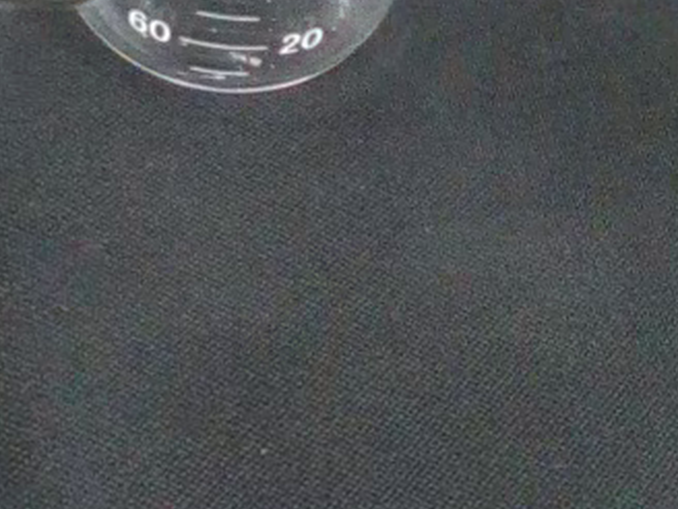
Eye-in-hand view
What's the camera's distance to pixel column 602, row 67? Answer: 0.207 meters or so.
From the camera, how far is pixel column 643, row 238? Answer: The camera is 0.194 meters from pixel column 643, row 238.
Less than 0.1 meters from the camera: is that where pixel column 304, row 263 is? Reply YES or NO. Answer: NO
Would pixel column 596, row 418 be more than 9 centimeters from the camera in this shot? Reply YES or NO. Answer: YES
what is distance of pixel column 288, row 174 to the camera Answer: Depth: 0.184 meters.
